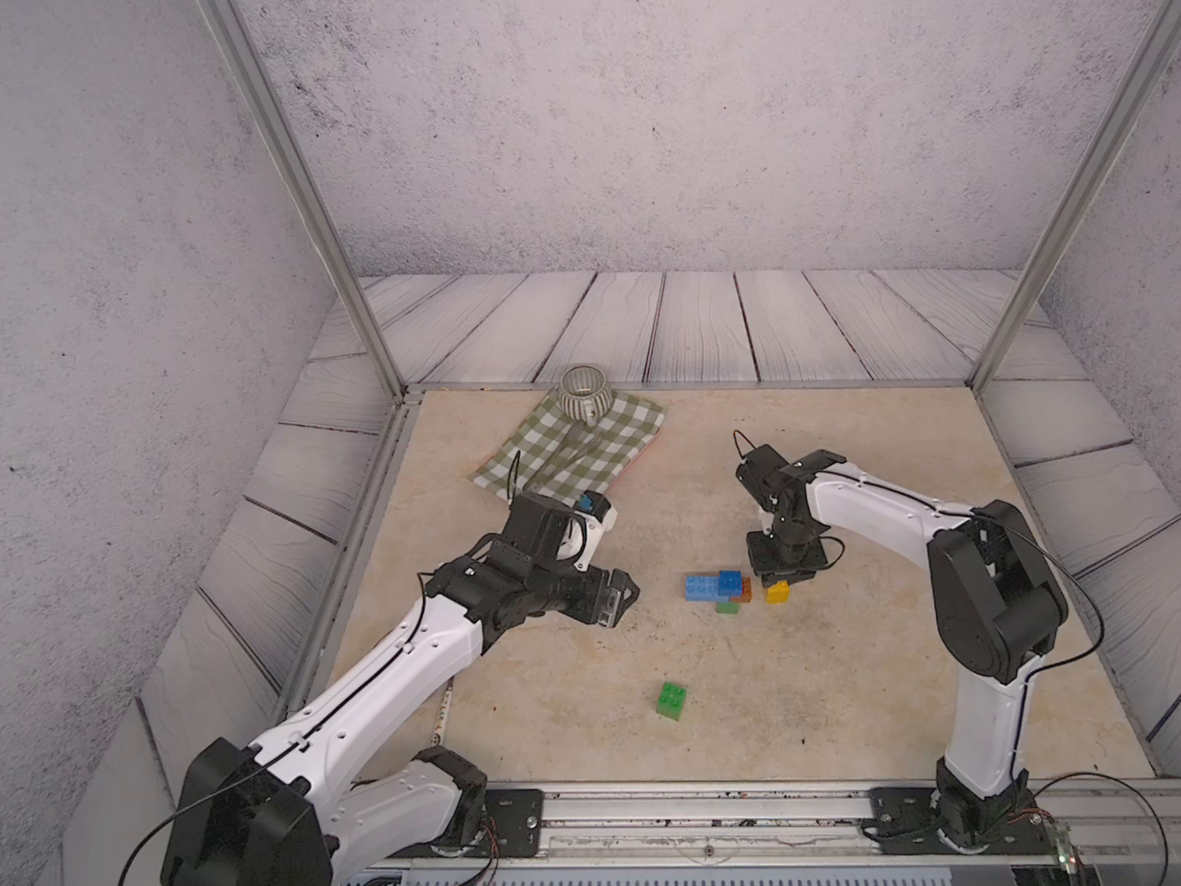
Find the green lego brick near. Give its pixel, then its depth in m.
(671, 700), 0.812 m
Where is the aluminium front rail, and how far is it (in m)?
(622, 831), 0.751 m
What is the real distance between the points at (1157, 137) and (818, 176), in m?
0.441
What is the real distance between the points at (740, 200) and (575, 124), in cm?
27.9
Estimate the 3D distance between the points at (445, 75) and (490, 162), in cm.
12.7
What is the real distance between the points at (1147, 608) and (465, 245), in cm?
116.4
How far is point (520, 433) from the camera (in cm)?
114.1
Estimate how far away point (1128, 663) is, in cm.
88.6
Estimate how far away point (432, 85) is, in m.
0.849
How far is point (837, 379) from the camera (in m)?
1.267
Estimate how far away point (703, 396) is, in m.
1.226
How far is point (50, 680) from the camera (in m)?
0.553
